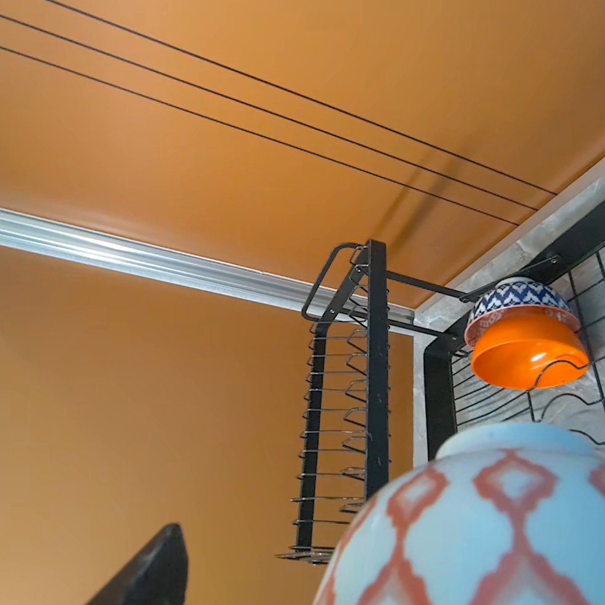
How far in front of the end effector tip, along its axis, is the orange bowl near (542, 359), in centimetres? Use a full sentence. In the gripper's forward direction, the gap from the tips to the orange bowl near (542, 359) measures 31.0 centimetres.
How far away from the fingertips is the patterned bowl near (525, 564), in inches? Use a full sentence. From the fingertips, the distance to the patterned bowl near (525, 564) comes to 1.6 inches.
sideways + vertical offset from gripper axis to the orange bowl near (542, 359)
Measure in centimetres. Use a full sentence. Aligning the claw with the orange bowl near (542, 359) in the gripper frame takes 21.2 centimetres to the right and 15.8 centimetres down.
